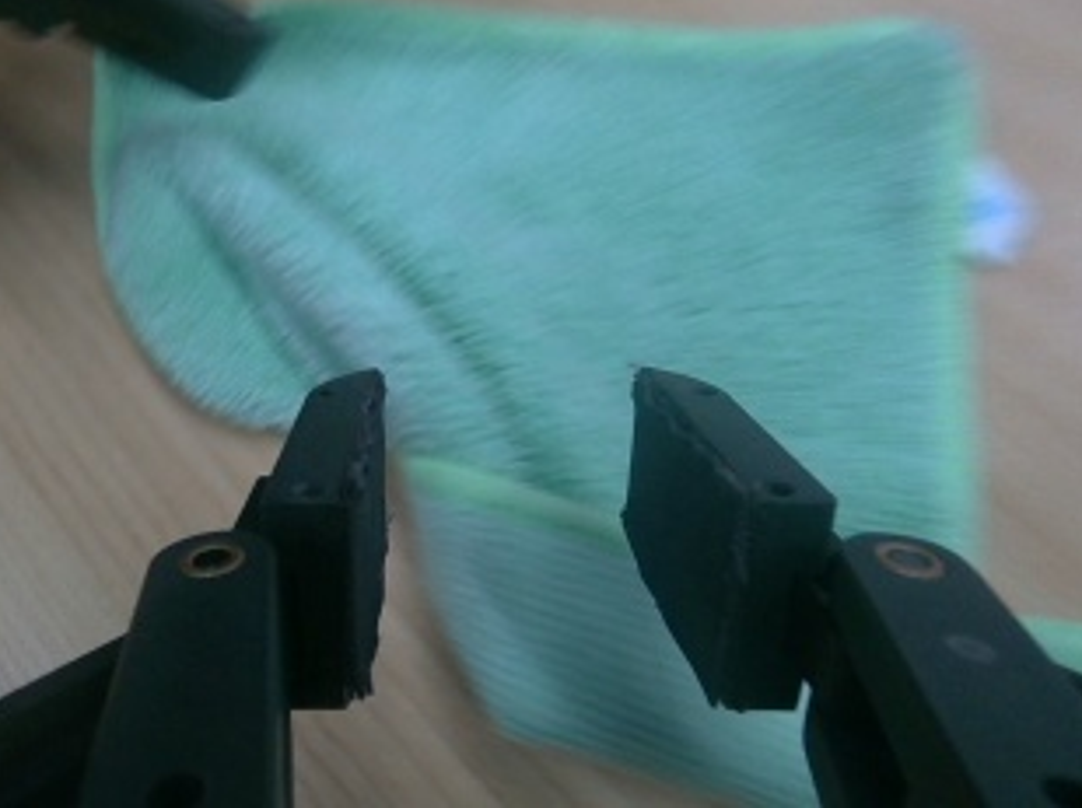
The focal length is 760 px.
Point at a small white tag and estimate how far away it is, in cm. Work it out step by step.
Location: (992, 211)
Opposite edges: (969, 211), (1032, 216)
Size in pixels = sqrt((1032 - 969)**2 + (216 - 211)**2) = 63 px
Real size ~ 1.5 cm
Distance from the camera = focal length * real size / size in pixels = 760 * 1.5 / 63 = 18.1 cm
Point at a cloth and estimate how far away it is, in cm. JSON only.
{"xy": [614, 194], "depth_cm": 20.5}
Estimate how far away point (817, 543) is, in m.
0.073
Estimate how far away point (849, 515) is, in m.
0.163
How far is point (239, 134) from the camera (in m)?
0.222
